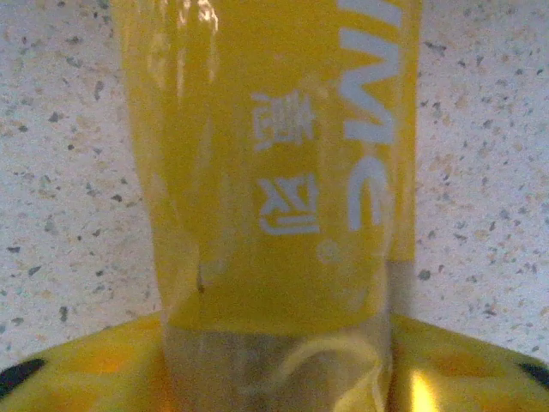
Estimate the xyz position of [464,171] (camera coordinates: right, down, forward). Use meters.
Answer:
(0.056, -0.010, 0.098)

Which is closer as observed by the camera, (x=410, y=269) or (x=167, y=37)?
(x=167, y=37)

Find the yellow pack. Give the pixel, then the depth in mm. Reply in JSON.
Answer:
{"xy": [284, 172], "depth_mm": 65}

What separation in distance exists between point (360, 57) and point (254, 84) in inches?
1.03

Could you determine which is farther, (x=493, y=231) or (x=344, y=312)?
(x=493, y=231)

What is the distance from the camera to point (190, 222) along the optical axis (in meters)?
0.069

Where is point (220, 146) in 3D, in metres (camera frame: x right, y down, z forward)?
(-0.011, -0.012, 0.066)

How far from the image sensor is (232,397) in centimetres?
6.5

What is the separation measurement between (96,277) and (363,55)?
0.089 meters

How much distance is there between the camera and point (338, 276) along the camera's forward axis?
68mm

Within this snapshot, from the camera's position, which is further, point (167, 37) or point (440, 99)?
point (440, 99)

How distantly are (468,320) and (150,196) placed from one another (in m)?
0.100

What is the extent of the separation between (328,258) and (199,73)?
4.5cm

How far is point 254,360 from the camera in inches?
2.53

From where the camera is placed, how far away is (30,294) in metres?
0.091

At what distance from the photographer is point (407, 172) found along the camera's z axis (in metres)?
0.096

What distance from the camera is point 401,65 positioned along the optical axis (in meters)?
0.089

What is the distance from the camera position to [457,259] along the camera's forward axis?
0.099 m
